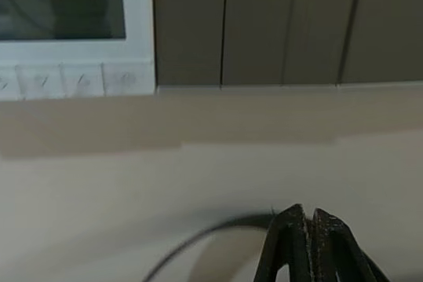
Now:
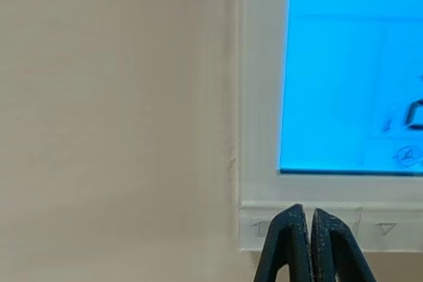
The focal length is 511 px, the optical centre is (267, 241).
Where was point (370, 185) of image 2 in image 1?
[17, 47]
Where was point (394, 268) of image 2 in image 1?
[82, 116]
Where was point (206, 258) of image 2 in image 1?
out of view
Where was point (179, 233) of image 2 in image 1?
out of view
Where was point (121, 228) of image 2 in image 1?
out of view
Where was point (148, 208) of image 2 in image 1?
out of view
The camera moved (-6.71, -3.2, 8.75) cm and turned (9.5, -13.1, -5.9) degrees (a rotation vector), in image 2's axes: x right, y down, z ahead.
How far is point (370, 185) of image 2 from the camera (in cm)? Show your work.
In image 1: (17, 47)
Lens distortion: small
With the camera's turn undone = (17, 47) rotated by (-9.5, 13.1, 5.9) degrees = (172, 134)
Disparity in x = 172 - 370 = -198 px
Pixels from centre = 172 - 267 = -95 px
Depth = (focal length * move right - pixels from centre * move ahead) / disparity = (511 * (-6.71) - (-95) * 8.75) / (-198) = (-3428.81 - (-831.25)) / (-198) = -2597.56 / (-198) = 13.1 cm
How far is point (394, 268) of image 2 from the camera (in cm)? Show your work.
In image 1: (82, 116)
Lens distortion: small
With the camera's turn undone = (82, 116) rotated by (-9.5, 13.1, 5.9) degrees = (218, 196)
Disparity in x = 218 - 394 = -176 px
Pixels from centre = 218 - 267 = -49 px
Depth = (focal length * move right - pixels from centre * move ahead) / disparity = (511 * (-6.71) - (-49) * 8.75) / (-176) = (-3428.81 - (-428.75)) / (-176) = -3000.06 / (-176) = 17.0 cm
